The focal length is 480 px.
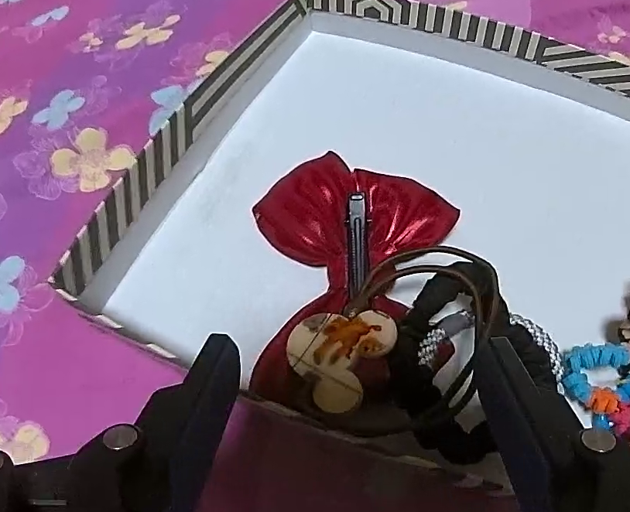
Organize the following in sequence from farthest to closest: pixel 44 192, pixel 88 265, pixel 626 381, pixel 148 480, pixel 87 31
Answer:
pixel 87 31, pixel 44 192, pixel 88 265, pixel 626 381, pixel 148 480

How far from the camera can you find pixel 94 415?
6.54 inches

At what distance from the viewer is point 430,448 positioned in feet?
0.432

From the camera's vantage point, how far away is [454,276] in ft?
0.525

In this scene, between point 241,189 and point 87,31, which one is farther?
point 87,31

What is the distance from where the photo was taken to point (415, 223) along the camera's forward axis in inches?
7.22

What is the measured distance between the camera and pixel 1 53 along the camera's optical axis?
322mm

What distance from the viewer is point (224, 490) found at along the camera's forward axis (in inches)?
5.91

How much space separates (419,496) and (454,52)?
234 mm

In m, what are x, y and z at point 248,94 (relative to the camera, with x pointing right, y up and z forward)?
(-0.036, 0.086, 0.244)

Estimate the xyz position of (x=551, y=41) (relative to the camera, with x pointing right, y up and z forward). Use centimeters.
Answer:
(12.9, 11.8, 22.0)

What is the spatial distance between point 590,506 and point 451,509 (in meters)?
0.094

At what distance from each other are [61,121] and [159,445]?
0.834 ft

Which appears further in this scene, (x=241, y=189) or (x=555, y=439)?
(x=241, y=189)

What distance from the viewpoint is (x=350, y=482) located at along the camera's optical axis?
0.491ft

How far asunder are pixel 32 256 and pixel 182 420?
6.73 inches

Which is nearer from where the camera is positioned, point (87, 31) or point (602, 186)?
point (602, 186)

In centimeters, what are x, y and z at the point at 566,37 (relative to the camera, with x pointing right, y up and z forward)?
(17.9, 15.7, 28.2)

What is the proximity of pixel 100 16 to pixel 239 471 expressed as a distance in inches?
14.25

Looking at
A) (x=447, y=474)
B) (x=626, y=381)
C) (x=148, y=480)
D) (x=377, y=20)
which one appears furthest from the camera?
(x=377, y=20)

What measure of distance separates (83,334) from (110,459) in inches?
5.05

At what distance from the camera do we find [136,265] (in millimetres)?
198

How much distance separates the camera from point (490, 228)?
0.199 m
